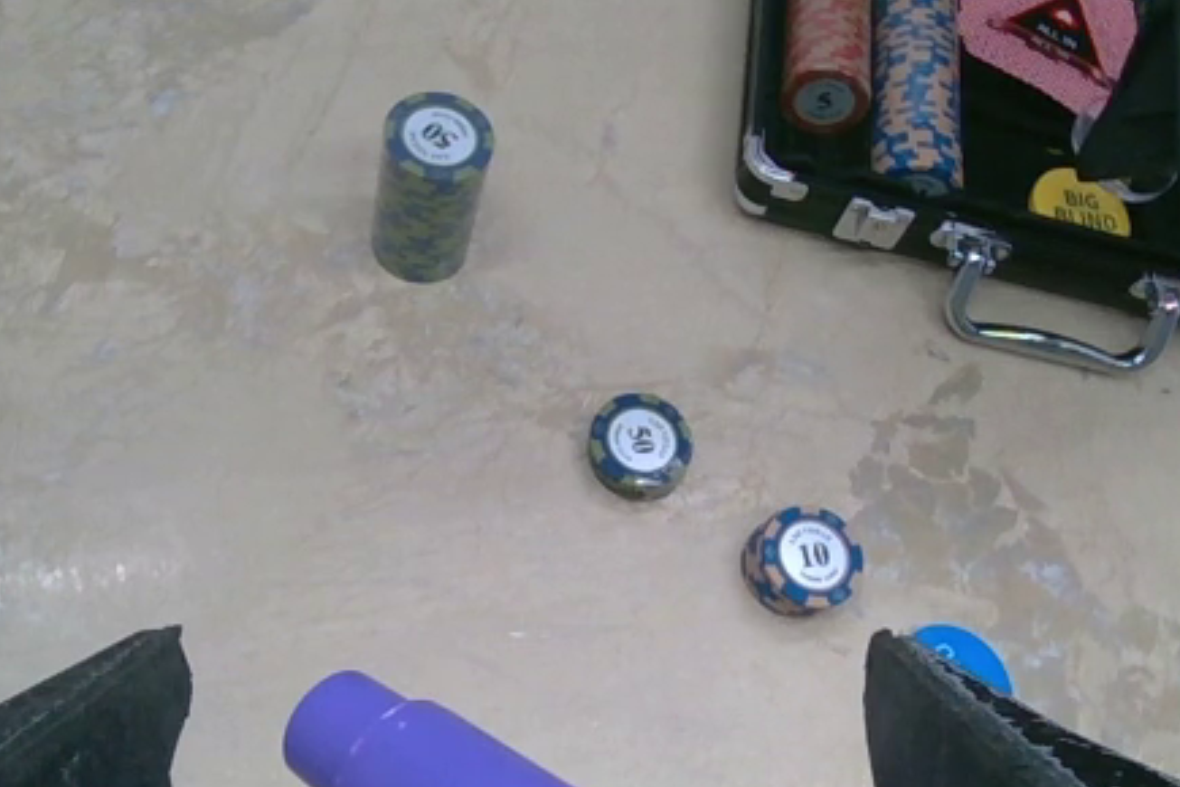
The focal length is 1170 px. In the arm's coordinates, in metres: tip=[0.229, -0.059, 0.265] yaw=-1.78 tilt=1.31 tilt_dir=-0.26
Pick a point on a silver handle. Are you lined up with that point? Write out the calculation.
Silver handle: at (980, 251)
Spot straight below the gripper: (464, 768)
Gap right in the picture ≈ 0.225 m
Gap up in the picture ≈ 0.256 m
Picture right, in the arm's axes = (cos(yaw), sin(yaw)) = (cos(-1.78), sin(-1.78)) = (-0.208, -0.978)
Picture up, in the arm's axes = (-sin(yaw), cos(yaw)) = (0.978, -0.208)
Move = gap right × picture right + gap up × picture up = 0.225 × (-0.208, -0.978) + 0.256 × (0.978, -0.208) = (0.204, -0.273) m
Target = tip + move = (0.229, -0.059) + (0.204, -0.273) = (0.433, -0.332) m
Distance to move = √(0.204² + (-0.273)²) = 0.341 m
Lined up (within 0.02 m)? 0.341 ≥ 0.02, so no
